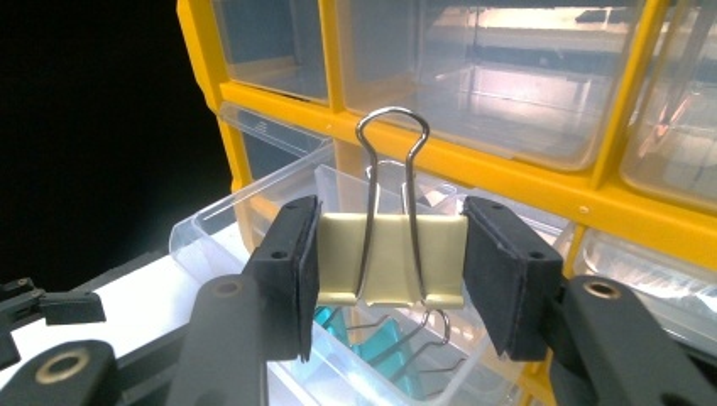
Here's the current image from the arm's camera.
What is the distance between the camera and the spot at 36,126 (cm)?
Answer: 84.8cm
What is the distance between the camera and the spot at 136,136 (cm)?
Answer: 100.0cm
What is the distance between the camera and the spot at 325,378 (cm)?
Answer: 7.7cm
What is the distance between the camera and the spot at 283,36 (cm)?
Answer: 26.2cm
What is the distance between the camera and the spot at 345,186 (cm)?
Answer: 17.8cm
